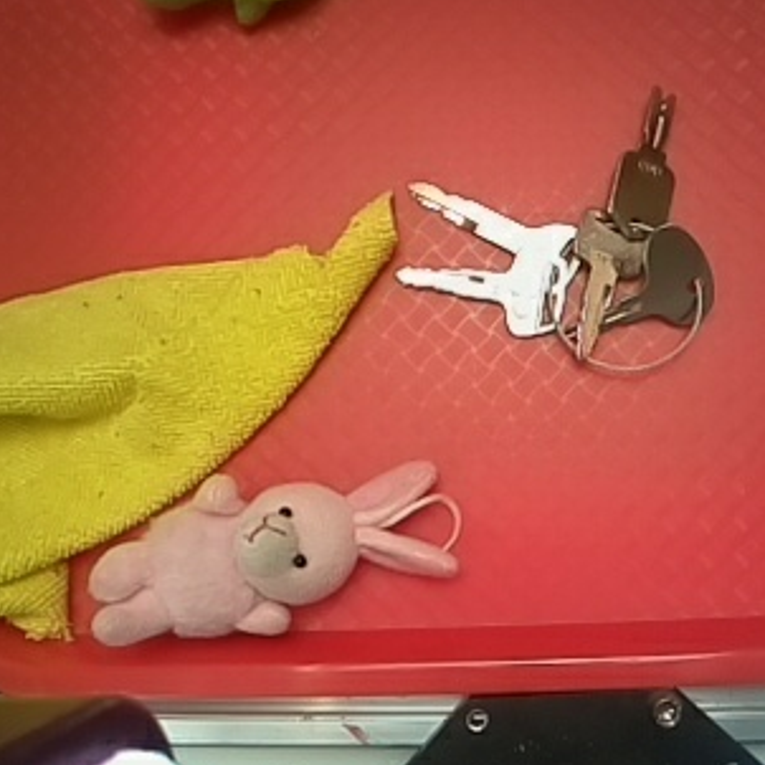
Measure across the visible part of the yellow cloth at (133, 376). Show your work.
Real span: about 9.4 cm
Opposite edges: (44, 293), (223, 461)
Span in the image = sqrt((223 - 44)^2 + (461 - 293)^2) = 245 px
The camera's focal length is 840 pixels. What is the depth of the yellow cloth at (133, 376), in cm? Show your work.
Depth = focal length * real span / span in the image = 840 * 9.4 / 245 = 32.2 cm
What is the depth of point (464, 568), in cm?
30.6
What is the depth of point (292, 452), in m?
0.311
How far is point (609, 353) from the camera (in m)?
0.309
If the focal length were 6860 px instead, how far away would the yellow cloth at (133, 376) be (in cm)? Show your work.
Depth = focal length * real span / span in the image = 6860 * 9.4 / 245 = 263.2 cm
